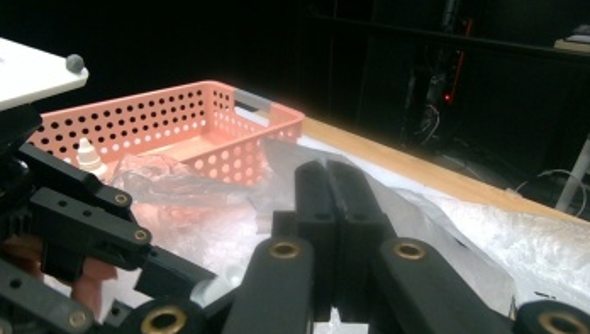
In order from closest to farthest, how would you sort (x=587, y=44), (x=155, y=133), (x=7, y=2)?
1. (x=155, y=133)
2. (x=7, y=2)
3. (x=587, y=44)

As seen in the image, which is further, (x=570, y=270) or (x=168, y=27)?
(x=168, y=27)

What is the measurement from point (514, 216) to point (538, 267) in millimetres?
47

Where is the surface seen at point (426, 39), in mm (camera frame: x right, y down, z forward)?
(388, -375, 1101)

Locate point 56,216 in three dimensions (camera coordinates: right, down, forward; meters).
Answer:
(-0.099, 0.020, 0.151)

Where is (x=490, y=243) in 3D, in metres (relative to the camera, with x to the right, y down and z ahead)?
(0.176, 0.069, 0.327)

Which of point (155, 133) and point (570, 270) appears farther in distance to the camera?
point (155, 133)

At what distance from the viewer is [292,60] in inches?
59.61

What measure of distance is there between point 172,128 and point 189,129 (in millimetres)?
27

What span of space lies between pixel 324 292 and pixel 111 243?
4.72 inches

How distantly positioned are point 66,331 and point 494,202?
441 millimetres

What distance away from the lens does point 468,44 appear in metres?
1.008

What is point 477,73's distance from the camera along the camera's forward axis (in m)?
1.867

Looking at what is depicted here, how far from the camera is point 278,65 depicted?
150.6cm

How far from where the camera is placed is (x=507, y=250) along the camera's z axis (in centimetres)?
31.7

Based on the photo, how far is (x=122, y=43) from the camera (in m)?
1.002

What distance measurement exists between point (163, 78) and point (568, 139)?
153.4 cm

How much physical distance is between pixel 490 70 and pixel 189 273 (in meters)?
1.973

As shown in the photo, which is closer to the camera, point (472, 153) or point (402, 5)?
point (402, 5)

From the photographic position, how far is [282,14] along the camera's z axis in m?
1.440

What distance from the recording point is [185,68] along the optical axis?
120.6 centimetres

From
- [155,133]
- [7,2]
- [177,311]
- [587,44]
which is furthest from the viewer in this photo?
[587,44]

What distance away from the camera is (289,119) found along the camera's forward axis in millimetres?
445
